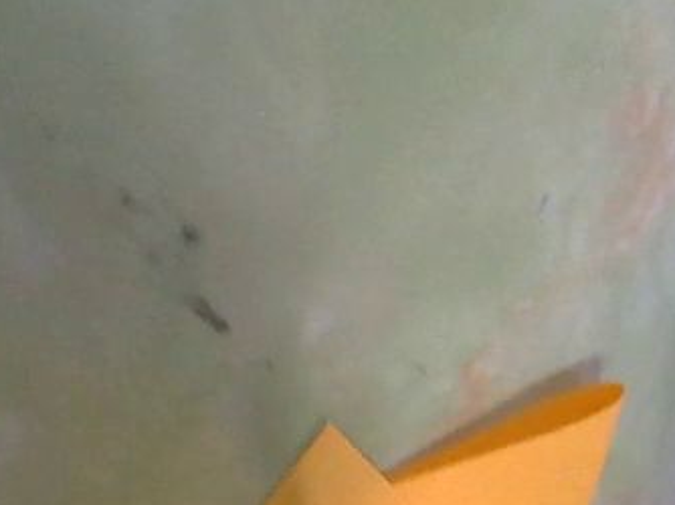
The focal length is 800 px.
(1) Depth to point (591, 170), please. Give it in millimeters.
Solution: Close to 116 mm.
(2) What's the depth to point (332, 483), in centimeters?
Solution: That's 9.3 cm.
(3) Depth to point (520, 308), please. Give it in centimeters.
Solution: 11.3 cm.
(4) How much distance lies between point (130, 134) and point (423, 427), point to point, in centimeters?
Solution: They're about 6.0 cm apart.
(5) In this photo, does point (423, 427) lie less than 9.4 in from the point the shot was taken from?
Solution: yes
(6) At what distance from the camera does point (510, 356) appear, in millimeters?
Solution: Somewhere near 115 mm.
